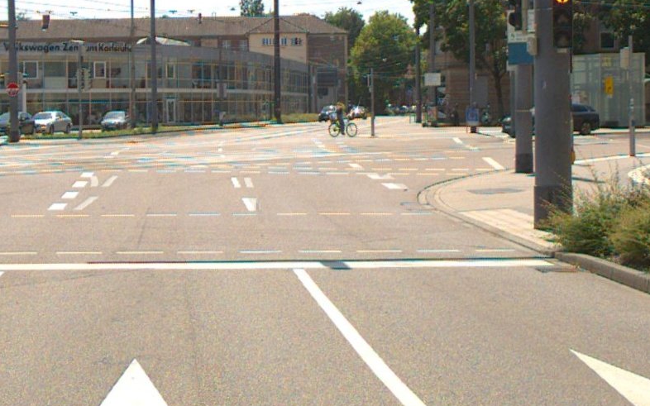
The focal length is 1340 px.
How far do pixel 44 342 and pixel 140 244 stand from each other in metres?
7.05

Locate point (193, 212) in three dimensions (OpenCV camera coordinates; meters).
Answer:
(-2.11, 0.15, 21.40)

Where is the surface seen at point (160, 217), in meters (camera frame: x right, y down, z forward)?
(-2.53, 0.22, 20.51)

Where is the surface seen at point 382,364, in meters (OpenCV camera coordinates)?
(0.35, 0.97, 8.60)

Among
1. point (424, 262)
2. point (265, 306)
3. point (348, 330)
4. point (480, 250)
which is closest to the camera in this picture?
point (348, 330)

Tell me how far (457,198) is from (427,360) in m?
16.4

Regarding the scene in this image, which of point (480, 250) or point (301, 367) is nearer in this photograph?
point (301, 367)

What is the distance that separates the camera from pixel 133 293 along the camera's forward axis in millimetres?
11680

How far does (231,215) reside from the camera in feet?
69.0

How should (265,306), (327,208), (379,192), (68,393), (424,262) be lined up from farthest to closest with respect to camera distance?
(379,192), (327,208), (424,262), (265,306), (68,393)

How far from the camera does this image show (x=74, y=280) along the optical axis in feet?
41.1

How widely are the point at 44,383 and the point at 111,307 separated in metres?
3.11

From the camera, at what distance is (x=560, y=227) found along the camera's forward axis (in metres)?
15.4

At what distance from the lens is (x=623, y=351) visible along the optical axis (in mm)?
9261

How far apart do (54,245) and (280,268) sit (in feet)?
11.4

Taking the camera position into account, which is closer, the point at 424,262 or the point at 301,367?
the point at 301,367

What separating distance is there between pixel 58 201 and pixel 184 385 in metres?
16.7

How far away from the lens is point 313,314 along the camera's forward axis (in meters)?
10.6

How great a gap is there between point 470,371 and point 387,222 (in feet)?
38.0

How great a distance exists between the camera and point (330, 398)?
24.3 ft

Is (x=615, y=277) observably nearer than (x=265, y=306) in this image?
No

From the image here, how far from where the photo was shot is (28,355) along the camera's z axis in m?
8.61

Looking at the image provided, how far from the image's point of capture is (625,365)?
866 cm
